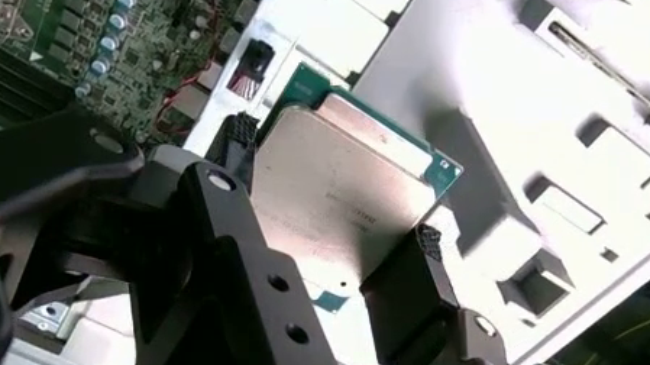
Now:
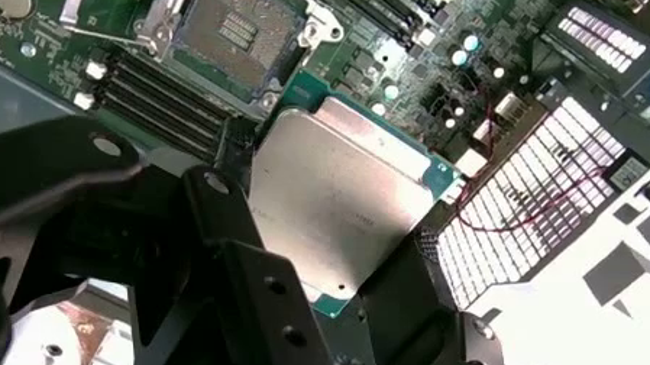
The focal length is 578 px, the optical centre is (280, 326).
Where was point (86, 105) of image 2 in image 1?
out of view
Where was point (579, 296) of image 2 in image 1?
hidden
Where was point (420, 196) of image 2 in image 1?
moved
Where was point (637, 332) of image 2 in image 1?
[471, 281]
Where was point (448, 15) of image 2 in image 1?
out of view
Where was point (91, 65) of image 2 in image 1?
out of view
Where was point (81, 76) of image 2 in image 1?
out of view
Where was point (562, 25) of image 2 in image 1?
out of view
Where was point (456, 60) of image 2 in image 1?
out of view
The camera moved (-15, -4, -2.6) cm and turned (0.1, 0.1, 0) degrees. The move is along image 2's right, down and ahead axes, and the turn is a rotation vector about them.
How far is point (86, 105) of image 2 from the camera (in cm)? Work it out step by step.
Match in image 1: out of view, so can't triangulate
Depth by eye: about 33.7 cm
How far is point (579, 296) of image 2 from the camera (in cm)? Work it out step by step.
Match in image 1: hidden, so can't triangulate
Depth by eye: about 45.3 cm
